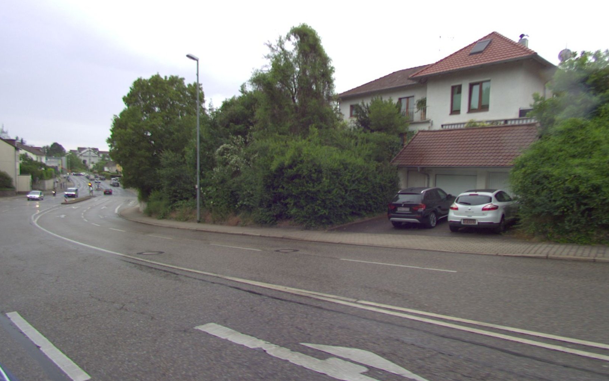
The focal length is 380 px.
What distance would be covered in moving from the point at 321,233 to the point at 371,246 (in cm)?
421

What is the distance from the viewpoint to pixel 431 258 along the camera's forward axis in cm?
931

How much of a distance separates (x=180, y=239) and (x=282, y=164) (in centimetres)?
555

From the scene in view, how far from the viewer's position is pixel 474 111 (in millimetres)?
22727

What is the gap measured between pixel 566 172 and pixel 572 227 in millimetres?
1554

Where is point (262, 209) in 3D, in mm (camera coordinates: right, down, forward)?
(-2164, 968, 19477)

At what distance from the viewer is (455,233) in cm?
1345

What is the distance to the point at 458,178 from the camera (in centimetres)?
1852

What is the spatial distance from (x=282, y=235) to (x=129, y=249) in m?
6.03

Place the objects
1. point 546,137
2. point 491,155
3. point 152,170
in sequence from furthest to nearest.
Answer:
point 152,170
point 491,155
point 546,137

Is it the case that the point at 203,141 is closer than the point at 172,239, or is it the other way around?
the point at 172,239

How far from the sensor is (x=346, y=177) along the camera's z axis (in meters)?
17.3

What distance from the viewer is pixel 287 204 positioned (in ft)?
66.2

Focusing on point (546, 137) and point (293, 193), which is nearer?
point (546, 137)

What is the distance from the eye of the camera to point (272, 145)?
1671cm

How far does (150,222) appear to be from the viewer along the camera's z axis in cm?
2655

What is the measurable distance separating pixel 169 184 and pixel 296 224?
15588 mm

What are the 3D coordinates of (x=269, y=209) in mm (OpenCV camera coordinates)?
(-1810, 950, 19227)

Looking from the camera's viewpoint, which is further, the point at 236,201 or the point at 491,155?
the point at 236,201

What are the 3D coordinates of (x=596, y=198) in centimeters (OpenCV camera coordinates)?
(787, 21, 1012)

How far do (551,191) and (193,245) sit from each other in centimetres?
1133

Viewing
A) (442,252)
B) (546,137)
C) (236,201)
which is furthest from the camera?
(236,201)

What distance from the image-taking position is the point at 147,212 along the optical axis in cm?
3397
